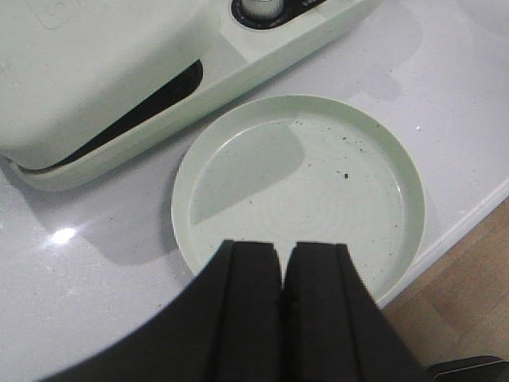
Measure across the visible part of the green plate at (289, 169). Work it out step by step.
True size ≈ 18.3 cm
Edge pixels: (179, 172), (423, 211)
Size in pixels = √((423 − 179)² + (211 − 172)²) = 247 px
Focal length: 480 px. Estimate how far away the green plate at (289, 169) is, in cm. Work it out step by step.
Depth = focal length × true size / size in pixels = 480 × 18.3 / 247 = 35.6 cm
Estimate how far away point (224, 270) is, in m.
0.098
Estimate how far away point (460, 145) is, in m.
0.396
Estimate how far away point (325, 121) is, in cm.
39.8
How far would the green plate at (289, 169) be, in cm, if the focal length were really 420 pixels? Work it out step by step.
Depth = focal length × true size / size in pixels = 420 × 18.3 / 247 = 31.1 cm
